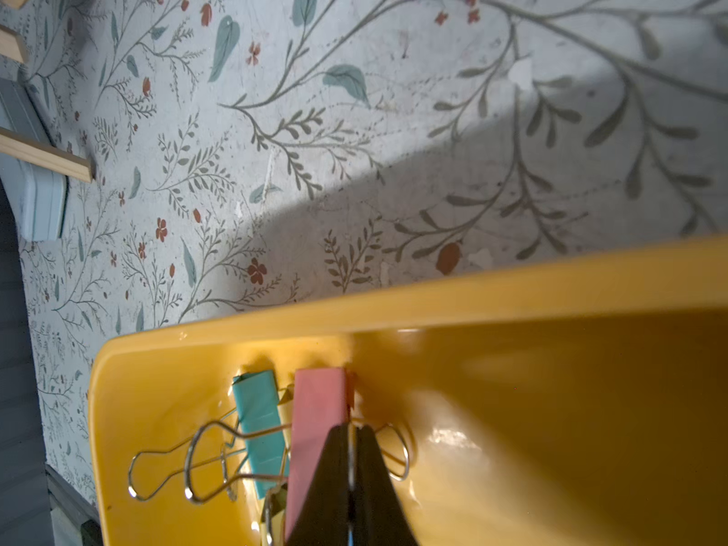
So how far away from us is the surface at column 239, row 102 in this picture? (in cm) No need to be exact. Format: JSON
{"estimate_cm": 16}
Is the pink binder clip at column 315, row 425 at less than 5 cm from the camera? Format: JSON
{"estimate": false}
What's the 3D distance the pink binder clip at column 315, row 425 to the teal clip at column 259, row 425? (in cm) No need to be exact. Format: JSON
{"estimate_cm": 6}
